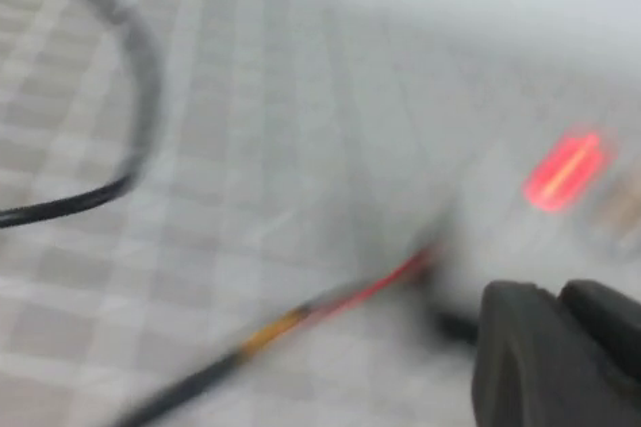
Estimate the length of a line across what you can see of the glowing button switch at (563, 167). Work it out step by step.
Real span ≈ 2.1 cm
Edge pixels: (548, 154), (586, 187)
Apparent span = √((586 − 548)² + (187 − 154)²) = 50 px
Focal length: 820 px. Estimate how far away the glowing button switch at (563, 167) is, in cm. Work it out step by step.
Depth = focal length × real span / apparent span = 820 × 2.1 / 50 = 34.4 cm
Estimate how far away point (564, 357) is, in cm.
9.3
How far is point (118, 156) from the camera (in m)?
0.45
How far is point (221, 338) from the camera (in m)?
0.35
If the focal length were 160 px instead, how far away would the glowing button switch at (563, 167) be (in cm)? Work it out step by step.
Depth = focal length × real span / apparent span = 160 × 2.1 / 50 = 6.7 cm
